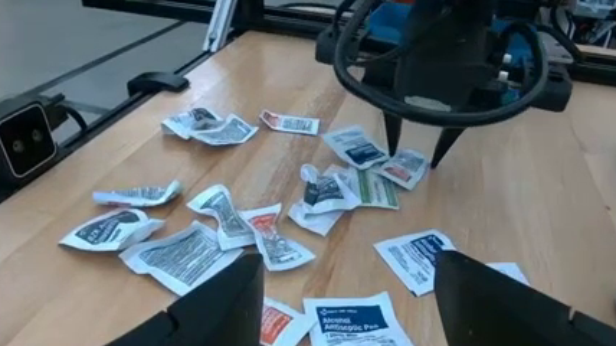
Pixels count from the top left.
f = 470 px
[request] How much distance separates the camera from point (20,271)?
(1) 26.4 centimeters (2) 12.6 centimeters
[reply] 1
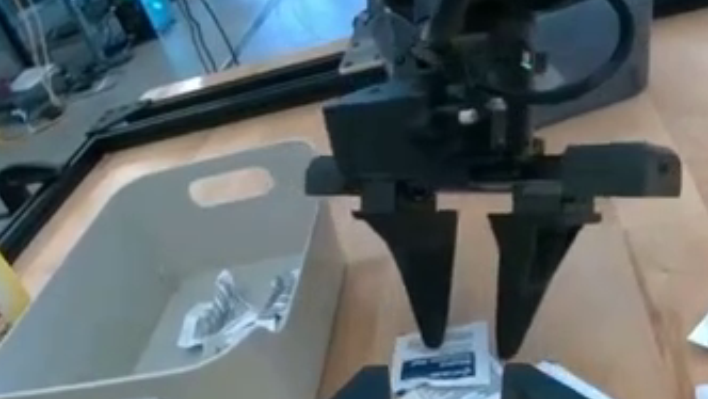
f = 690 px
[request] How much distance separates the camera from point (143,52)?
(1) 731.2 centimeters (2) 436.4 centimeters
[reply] 2
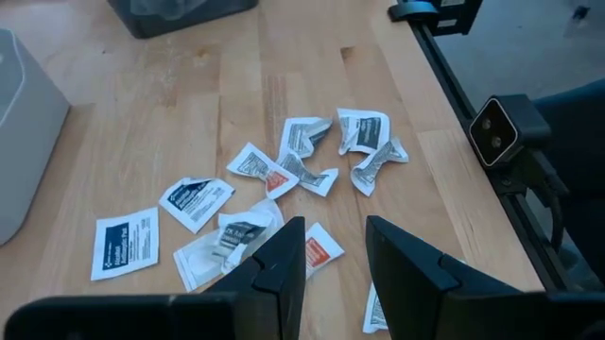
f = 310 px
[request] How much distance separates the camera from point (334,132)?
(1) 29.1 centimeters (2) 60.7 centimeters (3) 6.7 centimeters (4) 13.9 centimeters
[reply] 1
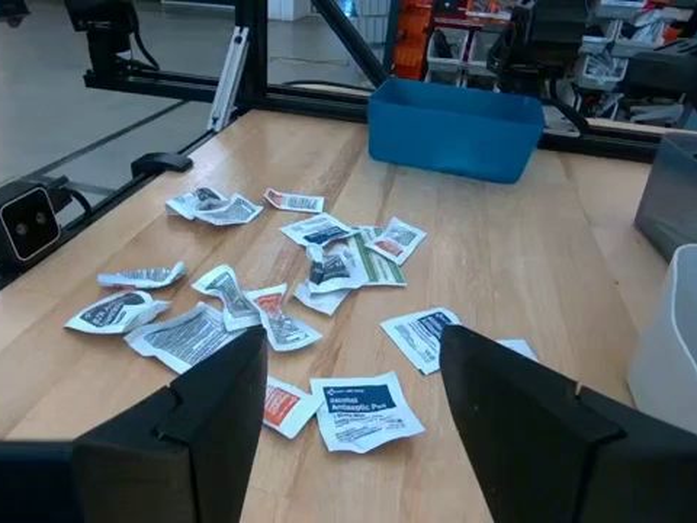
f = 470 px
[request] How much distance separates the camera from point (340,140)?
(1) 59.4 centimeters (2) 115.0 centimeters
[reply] 1
